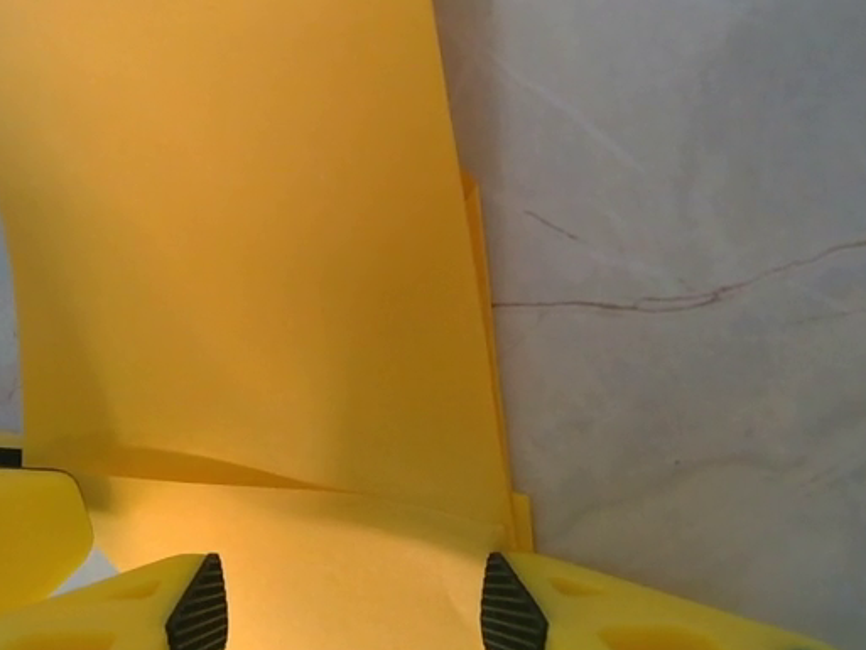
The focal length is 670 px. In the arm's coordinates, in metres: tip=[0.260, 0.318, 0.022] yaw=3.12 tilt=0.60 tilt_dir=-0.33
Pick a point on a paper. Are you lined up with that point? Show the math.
Paper: pixel (233, 233)
Where the gripper would land if lowered vertically: (387, 553)
Offset right in the picture ≈ -0.027 m
Offset up in the picture ≈ 0.046 m
Picture right, in the arm's axes = (cos(yaw), sin(yaw)) = (cos(3.12), sin(3.12)) = (-1.000, 0.022)
Picture up, in the arm's axes = (-sin(yaw), cos(yaw)) = (-0.022, -1.000)
Move = offset right × picture right + offset up × picture up = -0.027 × (-1.000, 0.022) + 0.046 × (-0.022, -1.000) = (0.026, -0.047) m
Goal = tip + move = (0.260, 0.318) + (0.026, -0.047) = (0.286, 0.271) m
Length of the move = √(0.026² + (-0.047)²) = 0.054 m
Lined up (within 0.02 m)? 0.054 ≥ 0.02, so no
